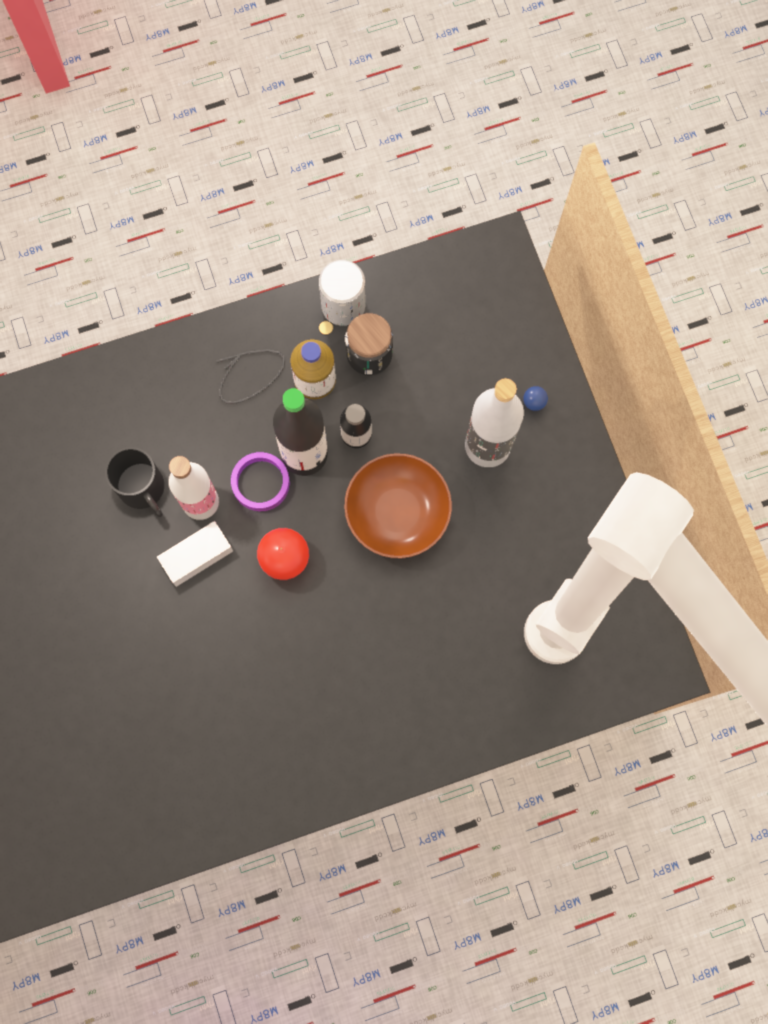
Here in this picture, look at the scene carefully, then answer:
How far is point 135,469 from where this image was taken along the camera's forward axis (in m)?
2.14

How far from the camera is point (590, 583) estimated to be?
1545 mm

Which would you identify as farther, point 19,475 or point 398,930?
point 398,930

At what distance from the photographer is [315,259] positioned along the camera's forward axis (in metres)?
3.16

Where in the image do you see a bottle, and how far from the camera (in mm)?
(192, 488), 1969 mm

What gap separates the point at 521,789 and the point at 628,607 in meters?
0.92

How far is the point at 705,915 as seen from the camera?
111.82 inches

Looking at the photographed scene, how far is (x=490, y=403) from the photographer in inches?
75.84

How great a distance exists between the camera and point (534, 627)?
205.7cm

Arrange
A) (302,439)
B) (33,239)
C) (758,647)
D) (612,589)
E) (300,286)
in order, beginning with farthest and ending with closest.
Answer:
(33,239), (300,286), (302,439), (612,589), (758,647)

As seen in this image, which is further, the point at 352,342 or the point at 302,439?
the point at 352,342

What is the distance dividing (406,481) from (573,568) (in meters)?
0.30

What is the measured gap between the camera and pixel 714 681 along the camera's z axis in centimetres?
237.9

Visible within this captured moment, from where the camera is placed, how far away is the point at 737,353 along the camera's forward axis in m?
3.12

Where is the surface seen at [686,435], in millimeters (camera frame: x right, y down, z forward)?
(481, -122, 2081)

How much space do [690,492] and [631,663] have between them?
0.998 ft

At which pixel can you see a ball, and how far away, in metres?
(535,398), 2.135 metres

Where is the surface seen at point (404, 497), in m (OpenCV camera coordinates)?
(0.033, -0.024, 2.133)

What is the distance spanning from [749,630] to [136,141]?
7.713 feet
